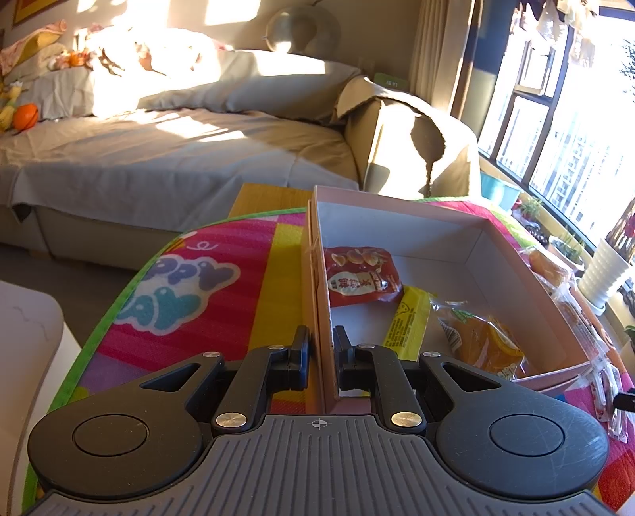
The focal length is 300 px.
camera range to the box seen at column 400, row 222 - 11 inches.
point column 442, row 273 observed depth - 12 inches.
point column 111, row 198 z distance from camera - 26 inches.
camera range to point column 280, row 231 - 12 inches.
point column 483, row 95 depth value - 39 inches.
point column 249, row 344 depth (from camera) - 8 inches.
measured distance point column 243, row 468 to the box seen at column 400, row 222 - 11 inches.
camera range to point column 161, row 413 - 2 inches.
